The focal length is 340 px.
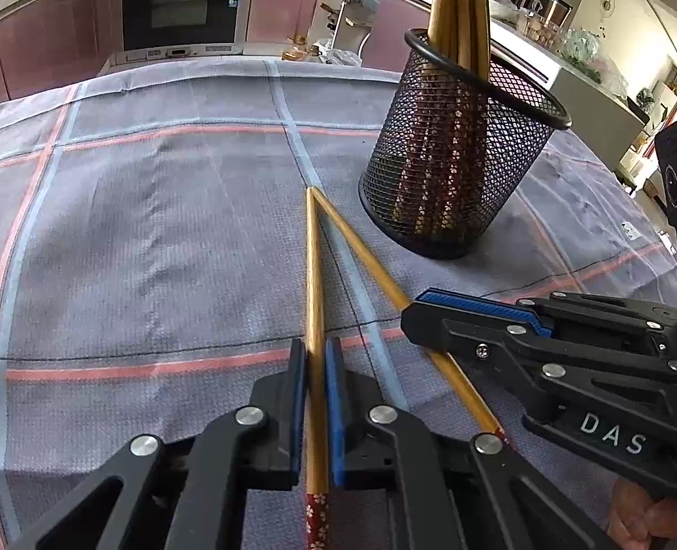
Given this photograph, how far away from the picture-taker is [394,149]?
15.6cm

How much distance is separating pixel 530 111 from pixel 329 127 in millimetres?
150

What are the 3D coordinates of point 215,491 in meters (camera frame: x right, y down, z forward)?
(-0.023, 0.042, 0.053)

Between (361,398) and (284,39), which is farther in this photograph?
(284,39)

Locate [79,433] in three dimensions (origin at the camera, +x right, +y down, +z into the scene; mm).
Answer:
(-89, 57, 84)

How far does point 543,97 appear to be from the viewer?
142 mm

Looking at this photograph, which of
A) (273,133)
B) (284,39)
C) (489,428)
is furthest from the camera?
(284,39)

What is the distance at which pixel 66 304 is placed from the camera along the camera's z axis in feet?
0.353

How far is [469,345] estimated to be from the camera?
0.365ft

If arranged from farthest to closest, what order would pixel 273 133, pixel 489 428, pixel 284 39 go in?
pixel 284 39
pixel 273 133
pixel 489 428

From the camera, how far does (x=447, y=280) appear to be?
0.169 meters

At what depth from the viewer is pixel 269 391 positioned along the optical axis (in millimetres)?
93

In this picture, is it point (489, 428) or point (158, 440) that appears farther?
point (489, 428)

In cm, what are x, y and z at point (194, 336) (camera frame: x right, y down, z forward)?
(-5.4, 2.4, 12.0)

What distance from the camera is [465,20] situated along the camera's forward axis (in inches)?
5.28

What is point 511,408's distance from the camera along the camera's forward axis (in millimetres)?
135

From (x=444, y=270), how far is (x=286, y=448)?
0.421 feet

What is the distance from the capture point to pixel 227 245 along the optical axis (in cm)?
14.8

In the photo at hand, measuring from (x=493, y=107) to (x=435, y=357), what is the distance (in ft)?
0.341

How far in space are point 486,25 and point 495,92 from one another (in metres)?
0.081

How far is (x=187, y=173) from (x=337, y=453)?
156 mm

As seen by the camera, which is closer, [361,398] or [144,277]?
[361,398]

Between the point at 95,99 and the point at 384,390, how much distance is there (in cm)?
27.0
